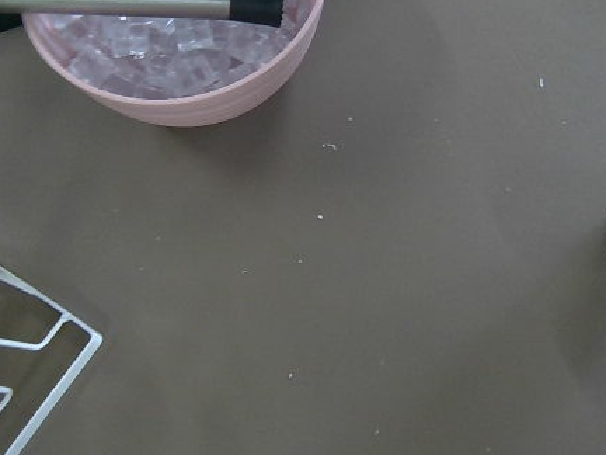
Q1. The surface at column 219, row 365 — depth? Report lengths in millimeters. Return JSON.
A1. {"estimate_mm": 435}

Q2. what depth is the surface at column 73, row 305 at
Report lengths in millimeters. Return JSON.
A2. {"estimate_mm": 457}

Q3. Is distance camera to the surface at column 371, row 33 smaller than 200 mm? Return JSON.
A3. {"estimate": false}

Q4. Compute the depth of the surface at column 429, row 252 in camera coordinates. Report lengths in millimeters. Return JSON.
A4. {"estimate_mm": 448}

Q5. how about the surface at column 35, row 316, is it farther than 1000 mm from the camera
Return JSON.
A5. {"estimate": false}

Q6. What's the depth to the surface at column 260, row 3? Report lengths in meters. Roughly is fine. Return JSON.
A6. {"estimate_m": 0.43}

